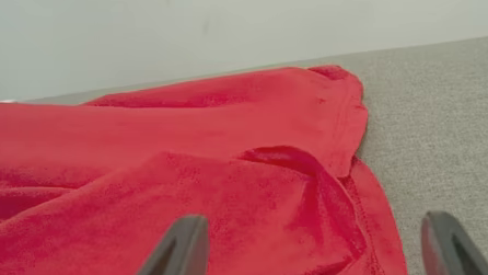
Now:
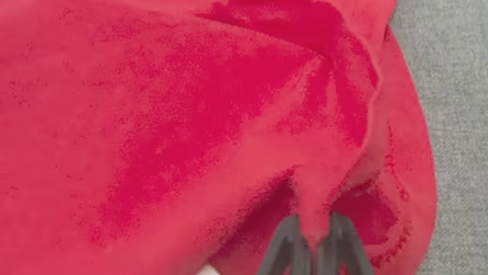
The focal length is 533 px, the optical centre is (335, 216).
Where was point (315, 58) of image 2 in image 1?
[306, 177]
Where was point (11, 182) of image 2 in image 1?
[128, 266]
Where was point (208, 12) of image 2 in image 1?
[242, 156]
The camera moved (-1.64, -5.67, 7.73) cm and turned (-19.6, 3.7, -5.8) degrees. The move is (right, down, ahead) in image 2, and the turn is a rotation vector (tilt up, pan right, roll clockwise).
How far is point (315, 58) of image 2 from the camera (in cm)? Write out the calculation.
In image 1: (306, 177)
Lens distortion: small
Without the rotation = (306, 177) rotated by (19.6, -3.7, 5.8) degrees = (281, -24)
Disparity in y = -24 - 58 = -82 px
Pixels from centre = -24 - 216 = -240 px
Depth = (focal length · move down - pixels from centre · move ahead) / disparity = (533 · (-5.67) - (-240) · 7.73) / (-82) = (-3022.11 - (-1855.2)) / (-82) = -1166.91 / (-82) = 14.2 cm
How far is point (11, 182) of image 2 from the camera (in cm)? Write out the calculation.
In image 1: (128, 266)
Lens distortion: small
Without the rotation = (128, 266) rotated by (19.6, -3.7, 5.8) degrees = (84, 55)
Disparity in y = 55 - 182 = -127 px
Pixels from centre = 55 - 216 = -161 px
Depth = (focal length · move down - pixels from centre · move ahead) / disparity = (533 · (-5.67) - (-161) · 7.73) / (-127) = (-3022.11 - (-1244.53)) / (-127) = -1777.58 / (-127) = 14.0 cm
